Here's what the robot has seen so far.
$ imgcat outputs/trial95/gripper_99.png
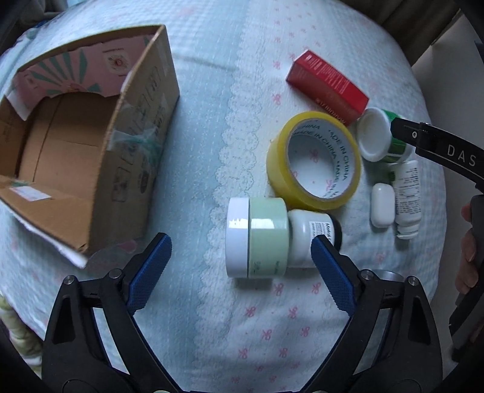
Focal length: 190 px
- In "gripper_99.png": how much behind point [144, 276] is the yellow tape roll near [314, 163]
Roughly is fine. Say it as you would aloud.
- Sixteen centimetres.
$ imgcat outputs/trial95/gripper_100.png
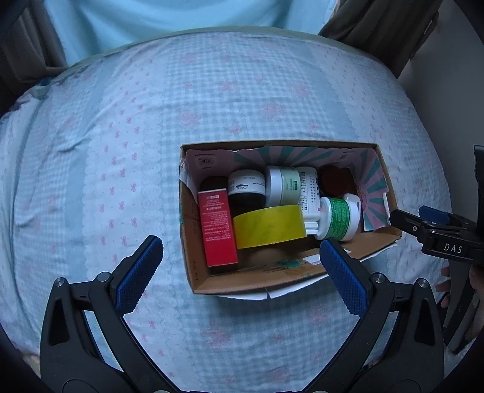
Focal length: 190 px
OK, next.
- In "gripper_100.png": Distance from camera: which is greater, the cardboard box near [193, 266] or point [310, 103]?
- Point [310, 103].
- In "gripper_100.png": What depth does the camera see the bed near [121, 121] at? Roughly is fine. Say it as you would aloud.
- Thirty-seven centimetres.
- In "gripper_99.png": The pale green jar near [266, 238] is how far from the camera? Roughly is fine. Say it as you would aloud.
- Thirteen centimetres.
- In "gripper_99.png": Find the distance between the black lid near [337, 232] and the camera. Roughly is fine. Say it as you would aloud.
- Sixteen centimetres.
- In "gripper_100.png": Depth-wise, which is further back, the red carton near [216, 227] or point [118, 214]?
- Point [118, 214].
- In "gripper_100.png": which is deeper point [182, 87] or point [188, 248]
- Point [182, 87].
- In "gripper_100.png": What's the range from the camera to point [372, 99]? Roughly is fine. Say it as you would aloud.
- Fifty centimetres.
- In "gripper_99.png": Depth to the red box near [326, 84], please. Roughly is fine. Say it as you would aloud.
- Twenty-one centimetres.
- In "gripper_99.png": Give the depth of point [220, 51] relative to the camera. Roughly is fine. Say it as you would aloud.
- Twenty-four centimetres.
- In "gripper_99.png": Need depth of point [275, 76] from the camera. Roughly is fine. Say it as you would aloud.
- Twenty-four centimetres.
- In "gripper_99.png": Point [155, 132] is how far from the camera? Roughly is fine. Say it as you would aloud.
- Sixteen centimetres.
